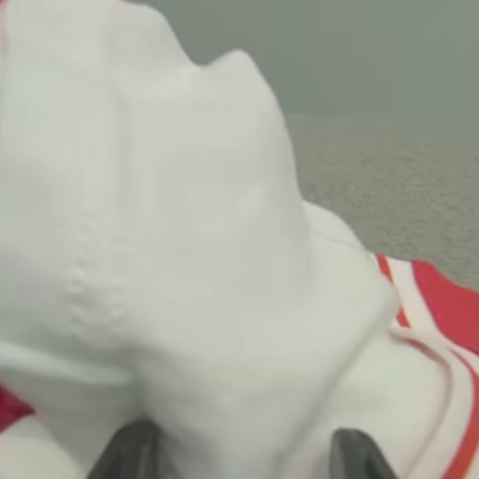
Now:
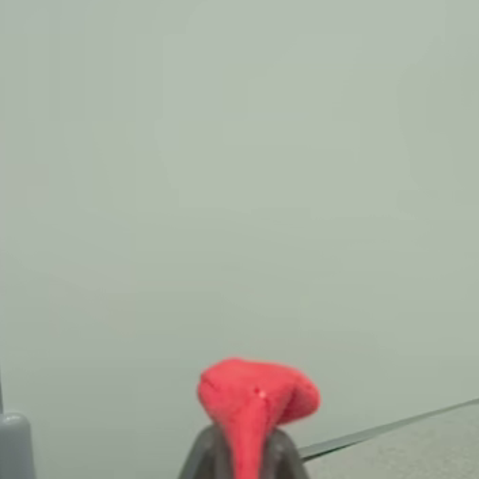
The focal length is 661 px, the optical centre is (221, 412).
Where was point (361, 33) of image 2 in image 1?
out of view
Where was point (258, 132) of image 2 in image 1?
out of view
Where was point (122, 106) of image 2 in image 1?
out of view
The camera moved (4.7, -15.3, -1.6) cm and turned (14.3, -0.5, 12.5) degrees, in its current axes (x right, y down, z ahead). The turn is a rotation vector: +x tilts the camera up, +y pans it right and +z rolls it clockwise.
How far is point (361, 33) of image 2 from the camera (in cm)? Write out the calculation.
Match in image 1: out of view, so can't triangulate
Depth by eye ≈ 66.5 cm
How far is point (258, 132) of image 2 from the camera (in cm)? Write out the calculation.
Match in image 1: out of view, so can't triangulate
Depth by eye ≈ 66.6 cm
